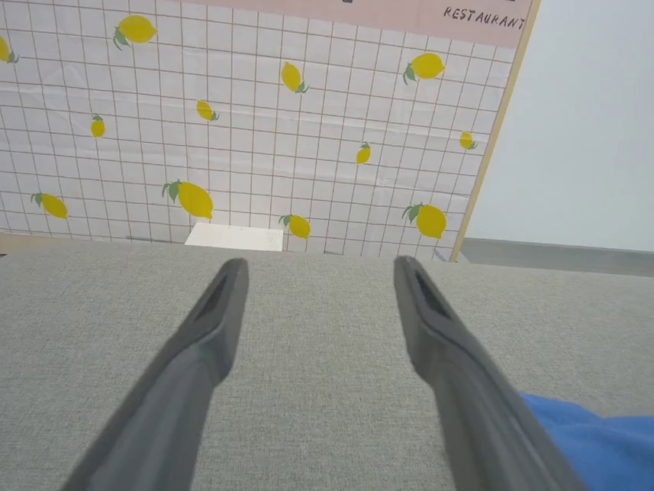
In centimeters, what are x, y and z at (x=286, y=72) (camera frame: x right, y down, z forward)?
(-7.8, -33.4, 71.7)

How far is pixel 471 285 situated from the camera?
1.303 feet

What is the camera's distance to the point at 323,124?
771 millimetres

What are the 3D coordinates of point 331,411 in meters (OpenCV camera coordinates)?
(0.003, 0.102, 0.231)

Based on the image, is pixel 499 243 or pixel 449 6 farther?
pixel 499 243

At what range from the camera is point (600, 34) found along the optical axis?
878mm

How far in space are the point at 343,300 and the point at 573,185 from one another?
1010mm

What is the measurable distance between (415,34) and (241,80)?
0.339m

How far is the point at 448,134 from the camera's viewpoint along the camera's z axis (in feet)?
2.625

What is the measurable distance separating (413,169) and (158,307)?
66.2cm

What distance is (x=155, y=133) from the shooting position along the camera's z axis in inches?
29.45

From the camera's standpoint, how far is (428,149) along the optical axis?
0.813 meters

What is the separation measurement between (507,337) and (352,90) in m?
0.577

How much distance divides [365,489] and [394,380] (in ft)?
0.261

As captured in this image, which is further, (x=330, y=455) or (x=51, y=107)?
(x=51, y=107)

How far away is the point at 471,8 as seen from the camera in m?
0.695

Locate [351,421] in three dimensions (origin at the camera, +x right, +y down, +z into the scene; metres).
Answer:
(0.014, 0.106, 0.228)

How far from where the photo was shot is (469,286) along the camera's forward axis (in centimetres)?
39.4

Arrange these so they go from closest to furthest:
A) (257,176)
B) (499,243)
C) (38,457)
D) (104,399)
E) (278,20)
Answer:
(38,457), (104,399), (278,20), (257,176), (499,243)

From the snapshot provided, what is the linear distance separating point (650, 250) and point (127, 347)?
1484 millimetres

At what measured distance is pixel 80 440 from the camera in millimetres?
197

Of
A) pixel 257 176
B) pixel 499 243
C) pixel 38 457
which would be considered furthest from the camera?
pixel 499 243

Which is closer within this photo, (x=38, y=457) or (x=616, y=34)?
(x=38, y=457)
